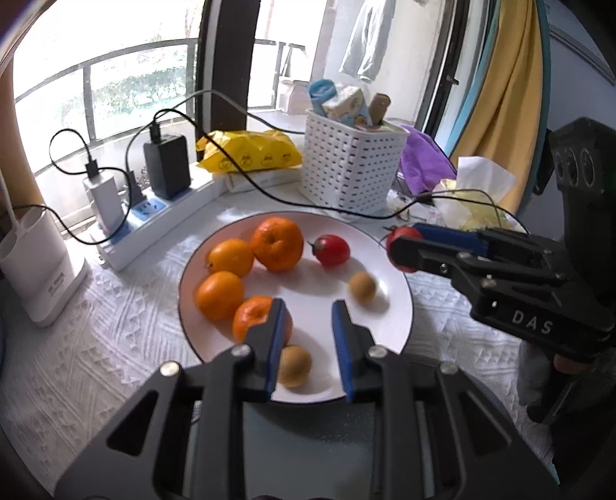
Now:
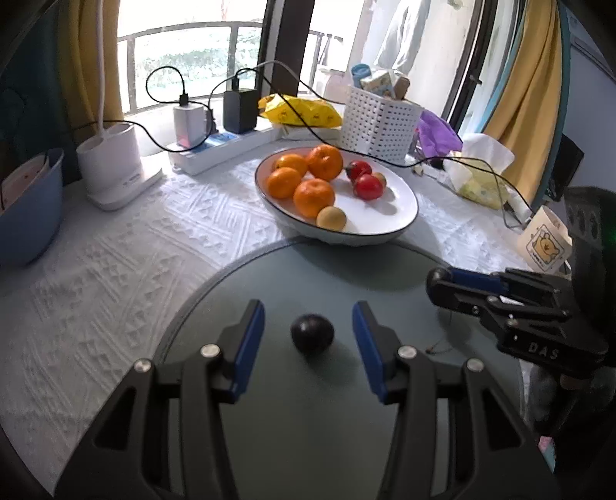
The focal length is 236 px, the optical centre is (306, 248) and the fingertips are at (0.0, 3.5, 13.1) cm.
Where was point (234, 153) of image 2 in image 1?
[165, 229]
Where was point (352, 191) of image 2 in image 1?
[323, 276]
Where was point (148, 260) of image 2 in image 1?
[87, 411]
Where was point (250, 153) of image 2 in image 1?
[187, 223]
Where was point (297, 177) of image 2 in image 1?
[238, 286]
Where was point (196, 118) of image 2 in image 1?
[106, 196]
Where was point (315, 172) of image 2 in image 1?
[264, 262]
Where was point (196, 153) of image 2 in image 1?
[115, 244]
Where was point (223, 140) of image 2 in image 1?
[149, 214]
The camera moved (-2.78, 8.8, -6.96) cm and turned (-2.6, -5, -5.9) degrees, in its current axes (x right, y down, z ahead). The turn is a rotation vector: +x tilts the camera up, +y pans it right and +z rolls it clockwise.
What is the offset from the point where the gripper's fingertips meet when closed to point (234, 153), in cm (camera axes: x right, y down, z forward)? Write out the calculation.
Match in image 1: (165, 229)
Lens distortion: too large to triangulate
Depth by eye ≈ 30.2 cm
Right of the camera ≈ -10.2 cm
Down from the camera ≈ -13.4 cm
From the fingertips = (right, down, depth) - fingertips = (-10.2, -13.4, 30.2) - (0.0, 3.5, 13.1) = (-10.2, -16.9, 17.1) cm
If I closed now, would that point be between the fingertips? no
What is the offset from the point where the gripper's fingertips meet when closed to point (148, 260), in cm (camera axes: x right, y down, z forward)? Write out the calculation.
Match in image 1: (87, 411)
Lens distortion: too large to triangulate
Depth by eye ≈ 16.9 cm
Right of the camera ≈ -13.6 cm
Down from the camera ≈ 1.0 cm
From the fingertips = (right, down, depth) - fingertips = (-13.6, 1.0, 16.9) - (0.0, 3.5, 13.1) = (-13.6, -2.5, 3.8) cm
If I closed now, would that point be between the fingertips? no
